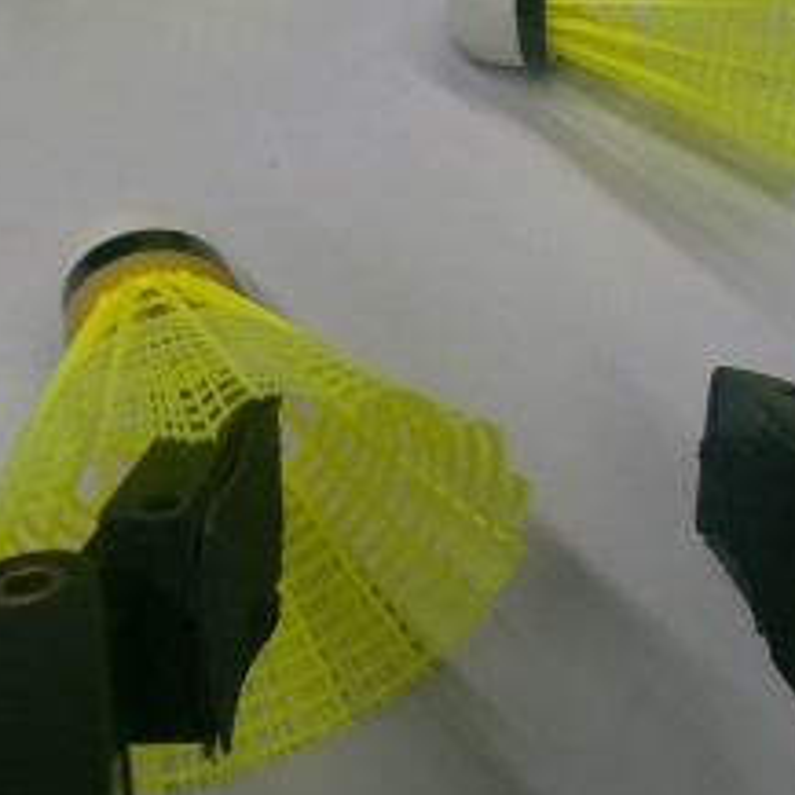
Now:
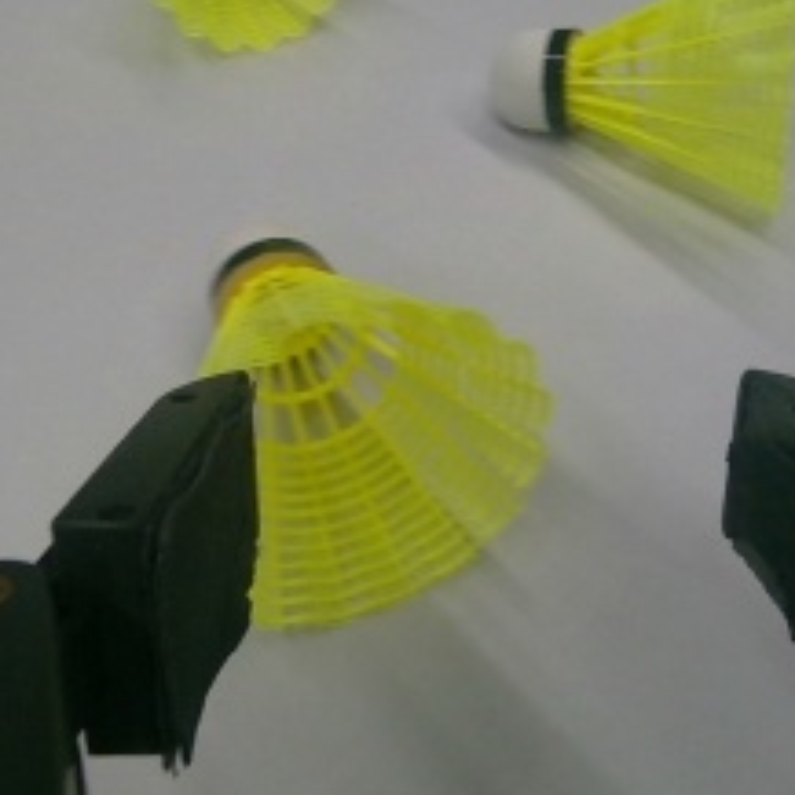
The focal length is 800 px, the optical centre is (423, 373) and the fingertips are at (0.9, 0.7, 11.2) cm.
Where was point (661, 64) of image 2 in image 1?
out of view
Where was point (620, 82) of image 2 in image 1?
[616, 2]
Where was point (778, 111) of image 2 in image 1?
out of view
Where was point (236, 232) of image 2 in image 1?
[106, 213]
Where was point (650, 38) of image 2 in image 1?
out of view
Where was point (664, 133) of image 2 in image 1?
[673, 71]
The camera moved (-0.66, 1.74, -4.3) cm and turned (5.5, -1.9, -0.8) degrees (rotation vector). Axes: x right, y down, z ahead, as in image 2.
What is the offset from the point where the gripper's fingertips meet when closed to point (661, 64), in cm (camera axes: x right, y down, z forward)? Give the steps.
Match in image 1: out of view, so can't triangulate
Estimated depth ≈ 19.0 cm
Right of the camera = (x - centre x) · depth / focal length = (661 - 423) · 19.0 / 800 = 5.7 cm
Down from the camera = (y - centre y) · depth / focal length = (64 - 373) · 19.0 / 800 = -7.3 cm
Offset = (right, down, depth) - fingertips = (5.7, -7.3, 19.0) - (0.9, 0.7, 11.2) = (4.8, -8.0, 7.8) cm
Between the fingers? no
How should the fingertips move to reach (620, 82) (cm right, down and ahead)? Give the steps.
Match in image 1: (616, 2)
Lens distortion: small
Corrected for the turn = (616, 2) rotated by (-5.5, 1.9, 0.8) degrees = (641, 92)
Parallax in x = 641 - 620 = 21 px
Pixels from centre = 641 - 423 = 218 px
Depth = (focal length · move right - pixels from centre · move ahead) / parallax = (800 · (-0.66) - 218 · (-4.3)) / 21 = (-528 - (-937.4)) / 21 = 409.4 / 21 = 19.5 cm
Right of the camera = (x - centre x) · depth / focal length = (620 - 423) · 19.5 / 800 = 4.8 cm
Down from the camera = (y - centre y) · depth / focal length = (82 - 373) · 19.5 / 800 = -7.1 cm
Offset = (right, down, depth) - fingertips = (4.8, -7.1, 19.5) - (0.9, 0.7, 11.2) = (3.9, -7.8, 8.3) cm
Between the fingers? no
